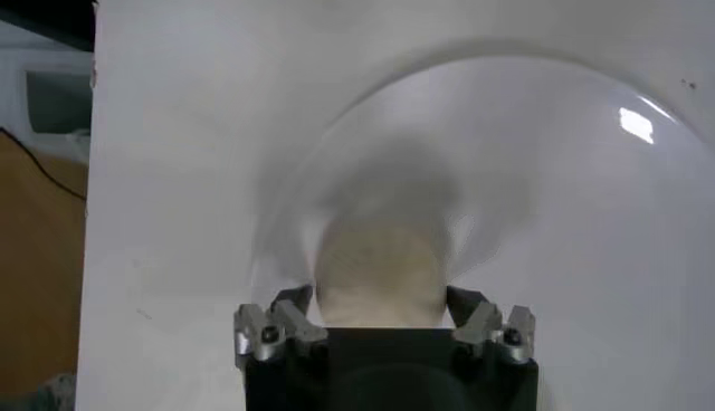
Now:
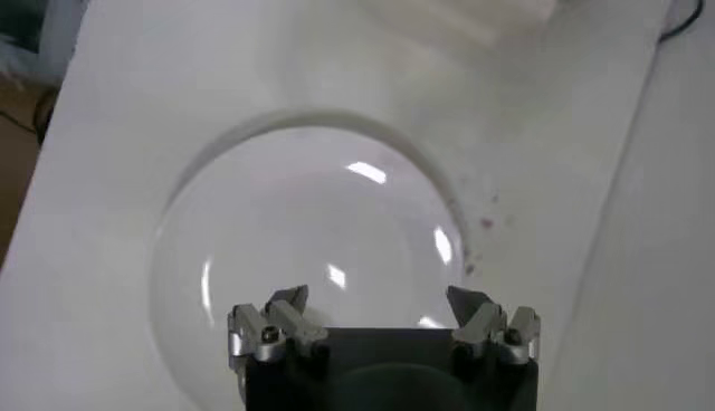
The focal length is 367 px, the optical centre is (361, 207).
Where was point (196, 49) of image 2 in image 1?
[242, 24]
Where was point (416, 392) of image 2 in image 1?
on the gripper
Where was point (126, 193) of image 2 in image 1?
[199, 245]
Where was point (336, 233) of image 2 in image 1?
[504, 234]
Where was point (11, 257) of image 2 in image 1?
[86, 361]
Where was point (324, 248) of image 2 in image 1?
[490, 261]
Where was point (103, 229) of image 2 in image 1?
[181, 301]
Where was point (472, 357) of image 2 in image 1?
on the gripper
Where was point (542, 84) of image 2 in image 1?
out of view
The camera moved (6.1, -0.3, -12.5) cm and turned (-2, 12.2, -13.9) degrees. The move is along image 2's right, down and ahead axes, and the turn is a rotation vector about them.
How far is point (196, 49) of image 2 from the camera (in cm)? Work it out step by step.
Match in image 1: (242, 24)
Lens distortion: small
Corrected for the turn = (242, 24) rotated by (2, -12.2, 13.9) degrees = (202, -45)
Disparity in y = -45 - 49 = -94 px
Pixels from centre = -45 - 207 = -252 px
Depth = (focal length * move down - pixels from centre * move ahead) / disparity = (367 * (-0.3) - (-252) * (-12.5)) / (-94) = (-110.1 - 3150) / (-94) = -3260.1 / (-94) = 34.7 cm
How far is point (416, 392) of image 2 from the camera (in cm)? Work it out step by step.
Match in image 1: it moves with the camera, so can't triangulate
Estimated depth ~ 12.6 cm
